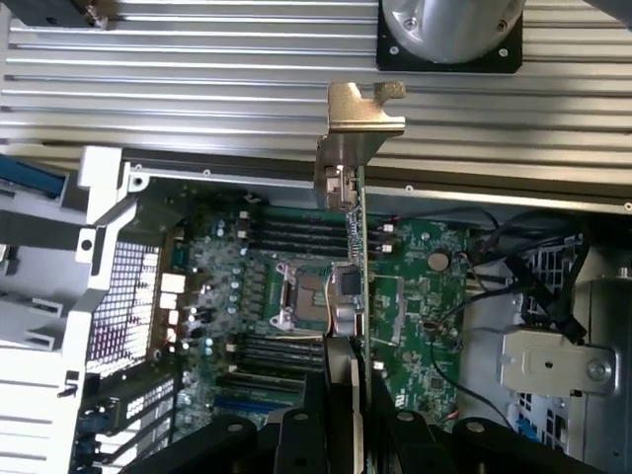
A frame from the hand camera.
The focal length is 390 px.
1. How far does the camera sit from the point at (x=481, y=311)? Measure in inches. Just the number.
15.6
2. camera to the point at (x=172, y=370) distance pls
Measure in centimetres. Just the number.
39.6
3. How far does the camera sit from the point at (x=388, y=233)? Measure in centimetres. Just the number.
39.2
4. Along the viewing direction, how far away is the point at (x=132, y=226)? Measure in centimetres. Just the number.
30.4
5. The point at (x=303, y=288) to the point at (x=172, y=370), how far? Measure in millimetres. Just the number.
158
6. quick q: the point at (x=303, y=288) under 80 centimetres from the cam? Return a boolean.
True
